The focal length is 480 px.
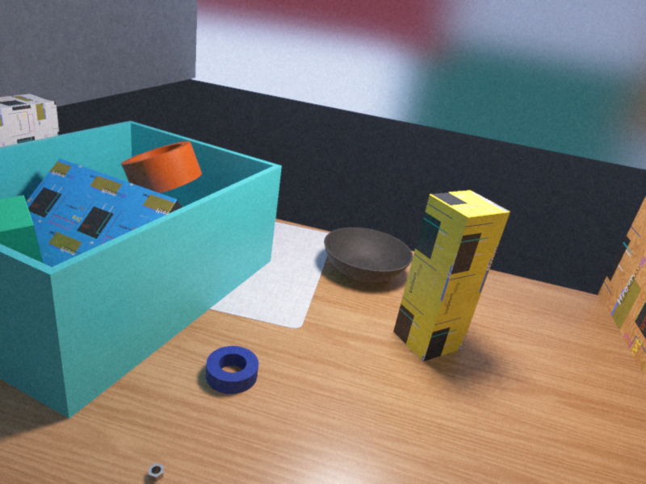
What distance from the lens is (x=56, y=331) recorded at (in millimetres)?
432

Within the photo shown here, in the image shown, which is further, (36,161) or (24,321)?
(36,161)

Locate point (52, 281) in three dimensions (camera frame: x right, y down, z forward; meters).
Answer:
(-0.230, 0.033, 0.408)

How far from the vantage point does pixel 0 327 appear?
471mm

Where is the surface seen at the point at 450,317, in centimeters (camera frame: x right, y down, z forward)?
(16.6, 9.8, 62.3)

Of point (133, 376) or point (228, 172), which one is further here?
point (228, 172)

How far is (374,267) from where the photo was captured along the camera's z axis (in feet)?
2.761

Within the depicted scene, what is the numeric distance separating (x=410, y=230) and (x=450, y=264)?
201.9 cm

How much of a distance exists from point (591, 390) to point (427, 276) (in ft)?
0.896

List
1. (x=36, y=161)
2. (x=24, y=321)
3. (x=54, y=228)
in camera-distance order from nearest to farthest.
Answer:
(x=24, y=321), (x=54, y=228), (x=36, y=161)

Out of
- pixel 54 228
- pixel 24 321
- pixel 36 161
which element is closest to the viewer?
pixel 24 321

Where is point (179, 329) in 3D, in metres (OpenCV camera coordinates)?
(-0.184, 0.113, 0.617)

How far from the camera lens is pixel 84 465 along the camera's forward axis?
1.441ft

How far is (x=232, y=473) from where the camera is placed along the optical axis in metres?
0.455

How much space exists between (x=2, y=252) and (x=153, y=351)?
0.703ft

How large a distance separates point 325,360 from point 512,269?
1.951 m

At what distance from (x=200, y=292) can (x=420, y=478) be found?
347 mm

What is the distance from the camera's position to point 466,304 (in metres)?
0.627

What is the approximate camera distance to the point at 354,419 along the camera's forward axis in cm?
53.5

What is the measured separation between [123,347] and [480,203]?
1.464ft

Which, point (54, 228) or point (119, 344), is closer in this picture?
point (119, 344)

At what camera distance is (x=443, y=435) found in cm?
53.3

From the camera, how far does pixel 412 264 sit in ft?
2.085
